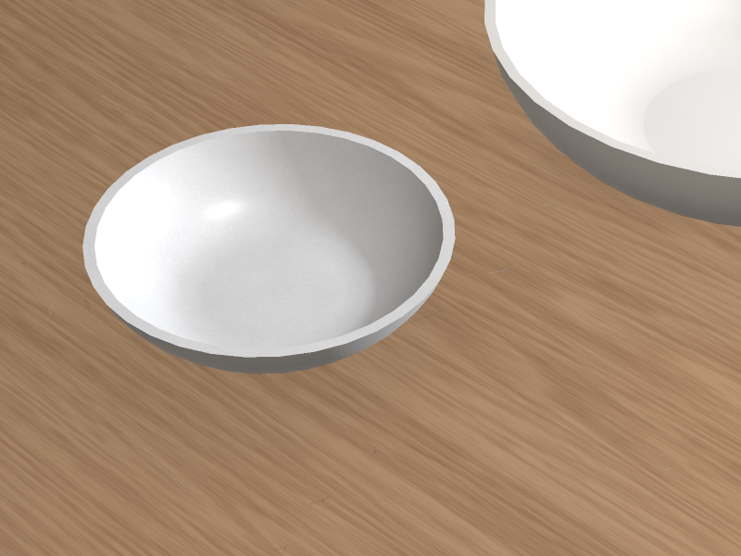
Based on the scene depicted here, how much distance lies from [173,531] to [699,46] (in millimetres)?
237

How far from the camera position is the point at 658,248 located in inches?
22.21

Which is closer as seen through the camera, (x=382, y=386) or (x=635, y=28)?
(x=382, y=386)

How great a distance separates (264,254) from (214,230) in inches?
0.64

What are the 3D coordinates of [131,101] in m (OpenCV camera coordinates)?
(-0.070, -0.052, 0.622)

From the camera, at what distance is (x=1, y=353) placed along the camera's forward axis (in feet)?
1.765

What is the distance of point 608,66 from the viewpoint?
0.616 m

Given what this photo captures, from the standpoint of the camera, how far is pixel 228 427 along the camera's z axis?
0.515 meters

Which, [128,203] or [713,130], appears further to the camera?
[713,130]

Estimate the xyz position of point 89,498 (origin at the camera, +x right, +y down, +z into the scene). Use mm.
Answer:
(-66, 52, 498)

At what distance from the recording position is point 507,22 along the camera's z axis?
1.934 feet

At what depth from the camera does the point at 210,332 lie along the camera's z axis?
536 mm

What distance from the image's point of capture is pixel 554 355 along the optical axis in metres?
0.532

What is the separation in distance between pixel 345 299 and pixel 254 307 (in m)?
0.023

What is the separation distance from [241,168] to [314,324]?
57mm

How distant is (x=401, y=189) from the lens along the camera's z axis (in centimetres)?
55.7

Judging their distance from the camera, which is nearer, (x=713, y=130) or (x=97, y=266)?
(x=97, y=266)
